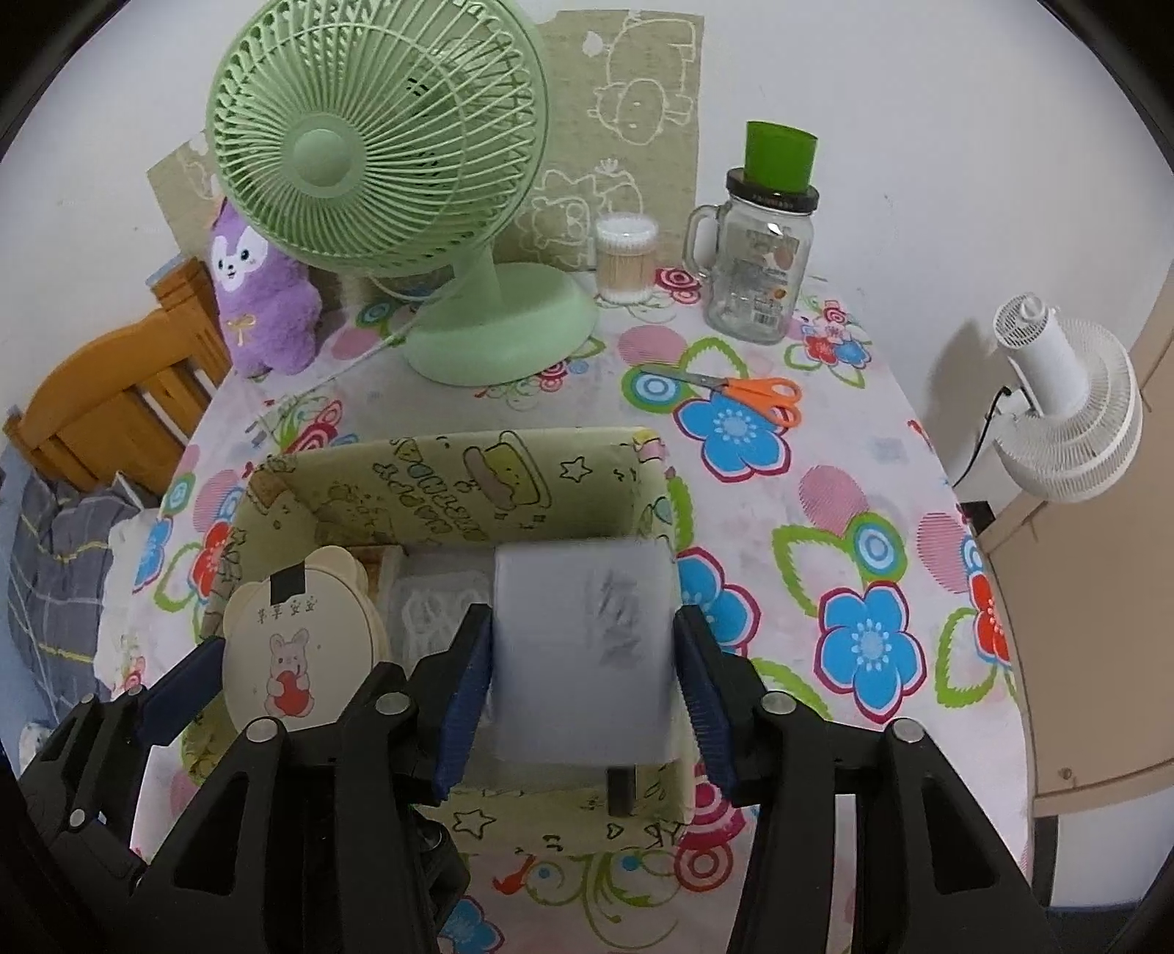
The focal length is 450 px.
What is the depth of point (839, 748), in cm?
6.6
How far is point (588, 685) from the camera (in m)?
0.10
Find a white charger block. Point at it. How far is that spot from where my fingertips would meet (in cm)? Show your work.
Where the fingertips would meet: pixel (587, 627), depth: about 12.9 cm
White charger block: pixel (585, 677), depth: about 9.6 cm
Ahead = object depth - fingertip depth = 9.6 - 12.9 = -3.3 cm
Right of the fingertips: about -0.1 cm
Down from the fingertips: about 0.3 cm
Straight-line distance = sqrt(ahead^2 + right^2 + down^2) = sqrt((-3.3)^2 + (-0.1)^2 + 0.3^2) = 3.3 cm
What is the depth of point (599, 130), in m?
0.31
